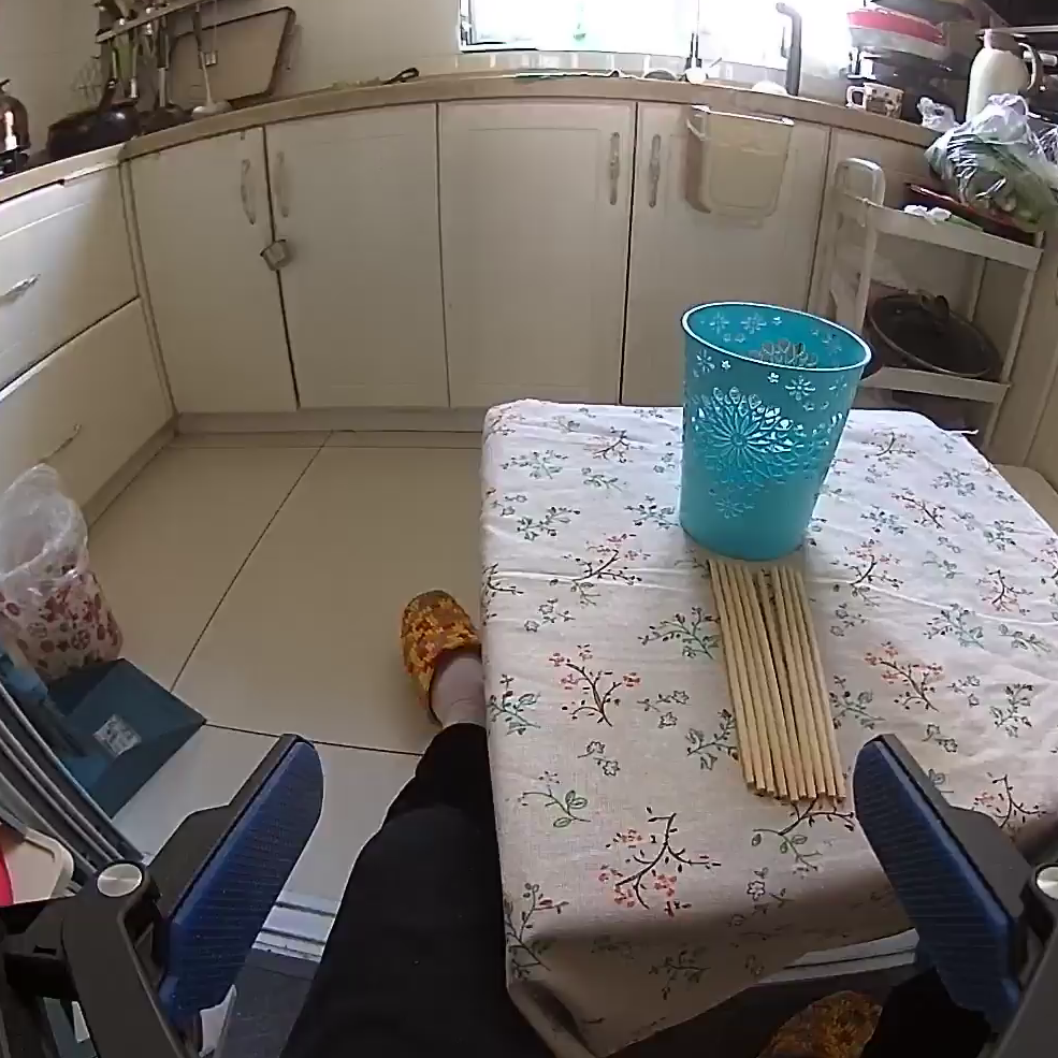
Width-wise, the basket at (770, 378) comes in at 10.7 centimetres.
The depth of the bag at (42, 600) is 71.4 centimetres.
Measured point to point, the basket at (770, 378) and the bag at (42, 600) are 96.8 centimetres apart.
